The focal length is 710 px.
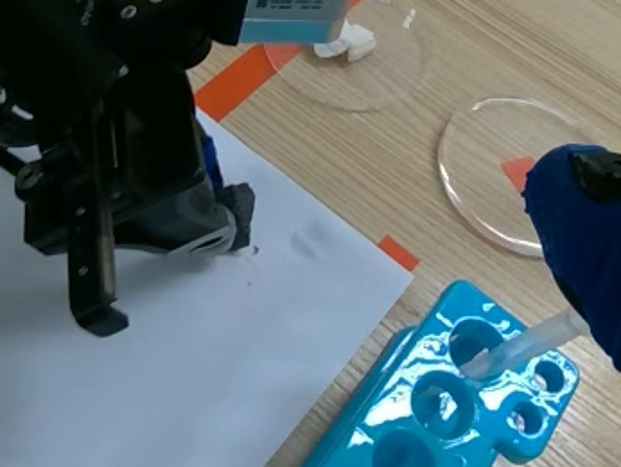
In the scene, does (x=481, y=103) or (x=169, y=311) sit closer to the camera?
(x=169, y=311)

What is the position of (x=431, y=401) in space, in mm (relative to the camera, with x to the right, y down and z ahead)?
(47, 64, 279)

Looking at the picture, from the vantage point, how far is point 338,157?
0.34 m

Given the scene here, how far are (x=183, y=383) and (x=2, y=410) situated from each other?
66mm

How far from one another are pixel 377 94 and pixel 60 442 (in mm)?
219

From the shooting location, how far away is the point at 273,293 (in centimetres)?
30.2

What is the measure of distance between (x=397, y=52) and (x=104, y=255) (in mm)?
244

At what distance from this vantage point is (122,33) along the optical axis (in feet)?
0.65

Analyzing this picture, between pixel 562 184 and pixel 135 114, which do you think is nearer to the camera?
pixel 562 184

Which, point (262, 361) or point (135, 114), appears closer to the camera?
point (135, 114)

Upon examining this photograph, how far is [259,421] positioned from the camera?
0.28 m

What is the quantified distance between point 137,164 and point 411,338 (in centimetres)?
13.8

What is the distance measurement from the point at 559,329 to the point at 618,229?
13.9cm

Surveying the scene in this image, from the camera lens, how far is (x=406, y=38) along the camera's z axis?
385 mm

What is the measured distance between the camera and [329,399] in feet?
0.94

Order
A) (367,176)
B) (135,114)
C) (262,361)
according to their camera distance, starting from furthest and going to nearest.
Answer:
(367,176) > (262,361) > (135,114)

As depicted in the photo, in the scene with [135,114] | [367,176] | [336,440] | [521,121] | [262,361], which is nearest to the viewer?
[135,114]

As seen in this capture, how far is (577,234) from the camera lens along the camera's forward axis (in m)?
0.10

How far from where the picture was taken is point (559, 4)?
0.42m

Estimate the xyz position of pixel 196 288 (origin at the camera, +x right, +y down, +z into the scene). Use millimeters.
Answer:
(-47, 22, 297)

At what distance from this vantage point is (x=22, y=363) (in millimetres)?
271

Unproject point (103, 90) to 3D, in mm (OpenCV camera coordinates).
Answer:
(-60, -41, 199)

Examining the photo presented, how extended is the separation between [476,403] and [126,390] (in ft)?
0.44
